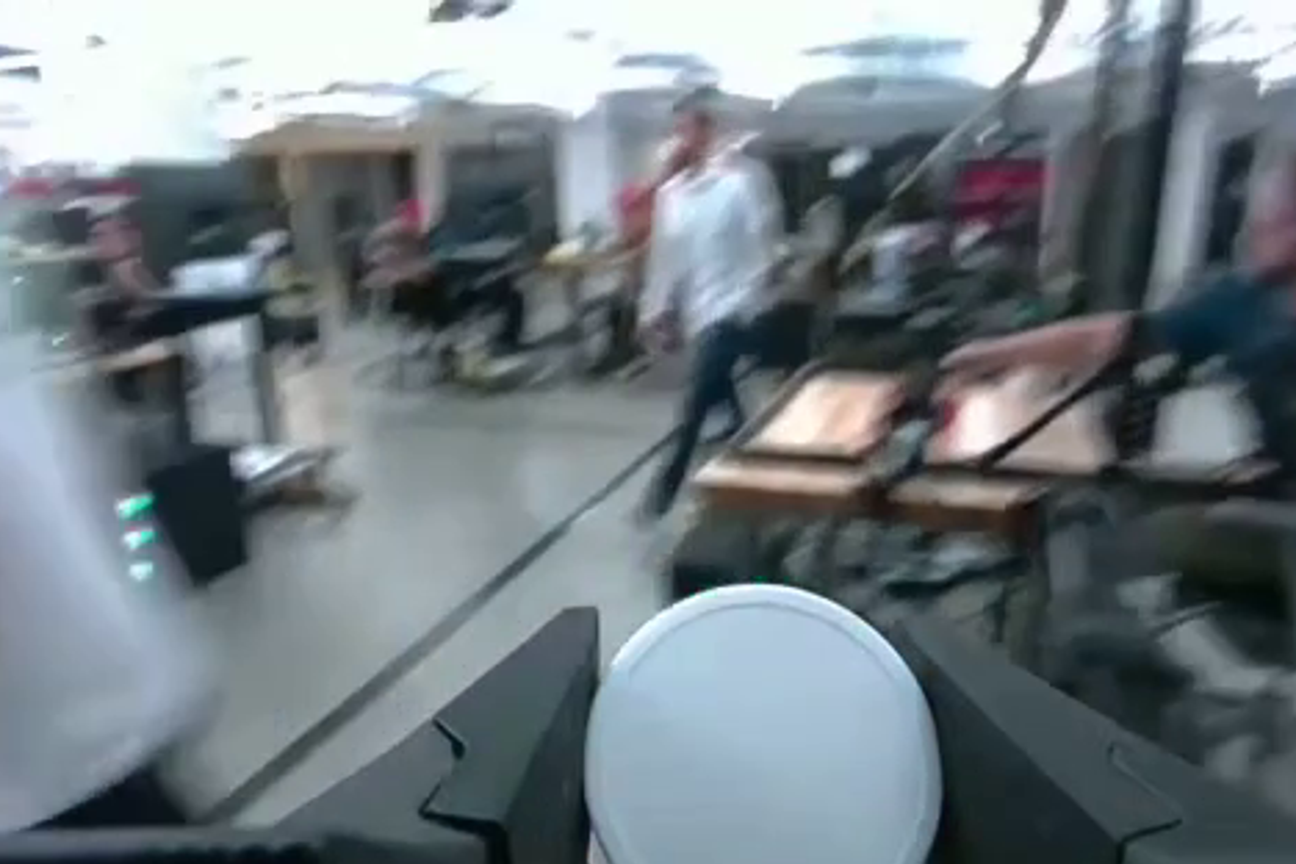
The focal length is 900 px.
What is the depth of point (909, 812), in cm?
8.6
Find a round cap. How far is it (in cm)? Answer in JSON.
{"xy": [760, 776], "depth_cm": 8.6}
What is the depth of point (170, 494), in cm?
319.7
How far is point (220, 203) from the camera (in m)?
3.99
